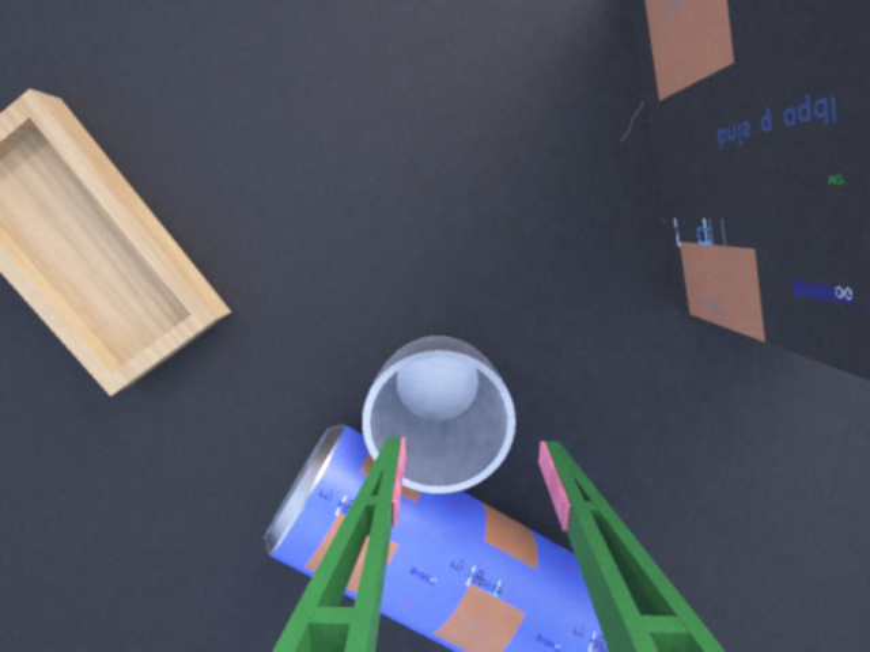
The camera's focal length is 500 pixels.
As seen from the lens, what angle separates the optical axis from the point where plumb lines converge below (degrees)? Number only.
12
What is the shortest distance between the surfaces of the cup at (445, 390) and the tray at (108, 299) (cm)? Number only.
6.6
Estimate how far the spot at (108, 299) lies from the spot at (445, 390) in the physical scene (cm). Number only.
13.9
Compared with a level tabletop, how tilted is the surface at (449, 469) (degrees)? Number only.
87
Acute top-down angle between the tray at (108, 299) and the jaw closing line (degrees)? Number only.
54
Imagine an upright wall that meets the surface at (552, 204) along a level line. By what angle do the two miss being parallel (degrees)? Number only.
90
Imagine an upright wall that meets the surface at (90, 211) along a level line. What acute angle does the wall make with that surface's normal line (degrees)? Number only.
0
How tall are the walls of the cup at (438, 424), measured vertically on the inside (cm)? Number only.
4.3
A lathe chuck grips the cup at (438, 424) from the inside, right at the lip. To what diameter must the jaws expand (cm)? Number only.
4.6
